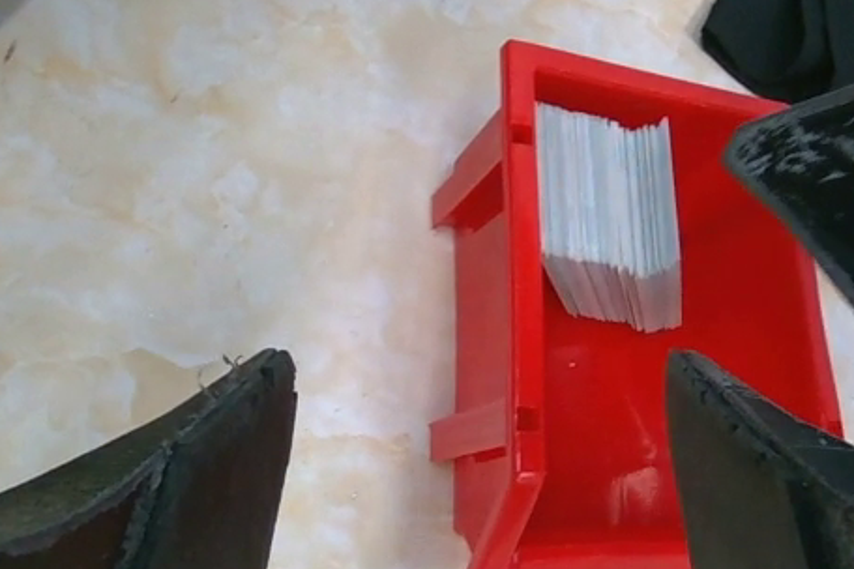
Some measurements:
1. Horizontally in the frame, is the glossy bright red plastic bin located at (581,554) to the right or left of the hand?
right
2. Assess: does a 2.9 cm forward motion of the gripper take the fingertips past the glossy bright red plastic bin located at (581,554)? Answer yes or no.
yes
